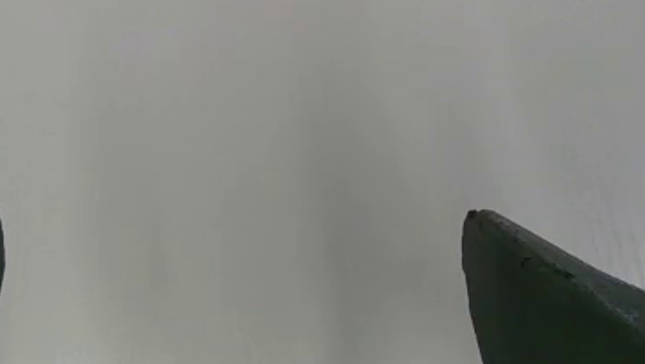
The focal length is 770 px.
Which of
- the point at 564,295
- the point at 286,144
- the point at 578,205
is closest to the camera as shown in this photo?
the point at 564,295

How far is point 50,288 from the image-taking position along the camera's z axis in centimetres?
31.4

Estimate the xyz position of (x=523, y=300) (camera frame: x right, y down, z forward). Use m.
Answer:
(0.030, 0.018, 0.122)

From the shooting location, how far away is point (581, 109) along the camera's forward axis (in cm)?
27.4

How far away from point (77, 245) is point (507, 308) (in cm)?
22.6

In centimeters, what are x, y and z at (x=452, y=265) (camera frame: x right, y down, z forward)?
(4.4, 2.9, 27.7)

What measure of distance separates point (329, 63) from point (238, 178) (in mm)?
57

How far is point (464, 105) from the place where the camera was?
0.930 feet

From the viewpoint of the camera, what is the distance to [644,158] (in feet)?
0.874

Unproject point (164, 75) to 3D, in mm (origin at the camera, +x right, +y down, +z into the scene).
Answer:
(-67, -45, 315)

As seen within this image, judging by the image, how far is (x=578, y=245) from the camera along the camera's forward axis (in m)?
0.268

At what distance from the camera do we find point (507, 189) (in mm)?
276

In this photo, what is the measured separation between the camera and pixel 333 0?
0.990 ft

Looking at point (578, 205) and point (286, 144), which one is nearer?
point (578, 205)

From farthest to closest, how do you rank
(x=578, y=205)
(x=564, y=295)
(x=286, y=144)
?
(x=286, y=144) → (x=578, y=205) → (x=564, y=295)

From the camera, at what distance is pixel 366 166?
0.289 metres

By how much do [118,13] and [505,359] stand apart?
0.250 metres

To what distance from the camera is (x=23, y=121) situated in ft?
1.080

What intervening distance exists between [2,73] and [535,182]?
0.764 feet

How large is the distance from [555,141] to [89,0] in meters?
0.203

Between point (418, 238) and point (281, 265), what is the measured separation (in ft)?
0.170

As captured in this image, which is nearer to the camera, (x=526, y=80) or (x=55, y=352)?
(x=526, y=80)

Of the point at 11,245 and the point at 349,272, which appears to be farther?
the point at 11,245
